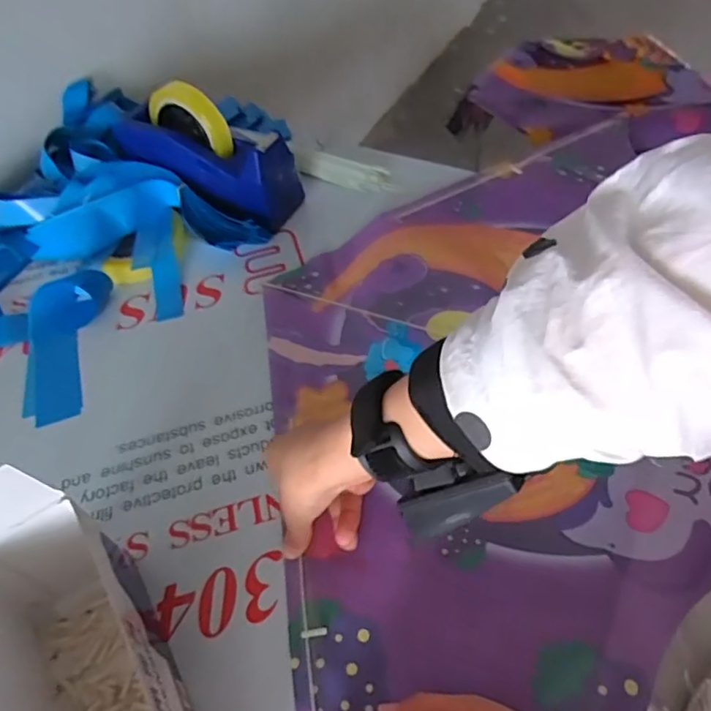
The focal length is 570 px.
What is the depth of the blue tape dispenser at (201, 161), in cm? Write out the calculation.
Edges: (121, 121), (289, 218)
Real size ≈ 21.8 cm
Size in the image = √((289 - 121)² + (218 - 121)²) = 194 px
Distance from the camera = focal length × real size / size in the image = 570 × 21.8 / 194 = 64.1 cm
